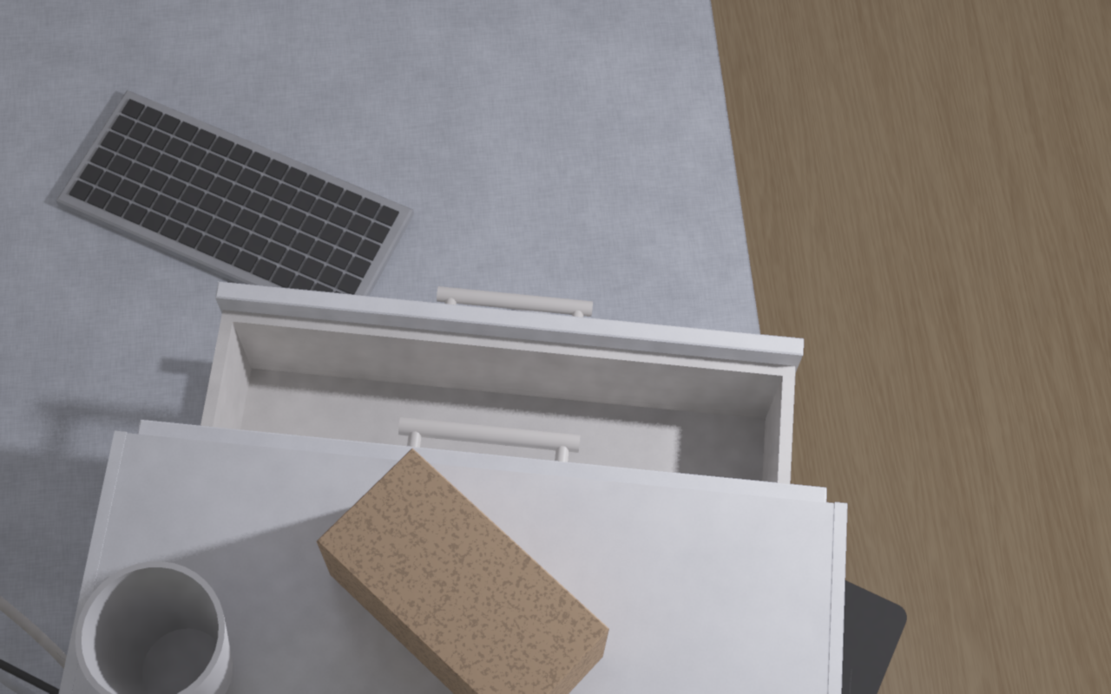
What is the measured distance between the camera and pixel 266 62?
159.0 cm

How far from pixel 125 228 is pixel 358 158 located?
223 millimetres

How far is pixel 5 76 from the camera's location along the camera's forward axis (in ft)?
5.175

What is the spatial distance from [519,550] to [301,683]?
0.480 ft

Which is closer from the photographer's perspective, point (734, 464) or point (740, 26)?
point (734, 464)

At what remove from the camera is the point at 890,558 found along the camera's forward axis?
91.41 inches

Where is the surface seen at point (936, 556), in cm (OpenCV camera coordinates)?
(53.6, 29.5, 232.4)

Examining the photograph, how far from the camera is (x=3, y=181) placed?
60.42 inches

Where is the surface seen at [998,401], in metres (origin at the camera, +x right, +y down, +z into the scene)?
(0.648, 0.079, 2.415)

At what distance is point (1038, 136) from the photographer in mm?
2586

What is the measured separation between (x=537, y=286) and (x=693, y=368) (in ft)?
1.331

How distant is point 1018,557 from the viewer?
91.58 inches

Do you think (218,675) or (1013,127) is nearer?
(218,675)

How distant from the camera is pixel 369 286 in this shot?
4.879ft

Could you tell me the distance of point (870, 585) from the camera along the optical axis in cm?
230.6

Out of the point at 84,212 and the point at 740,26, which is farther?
the point at 740,26

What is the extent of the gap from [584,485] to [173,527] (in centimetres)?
23.0
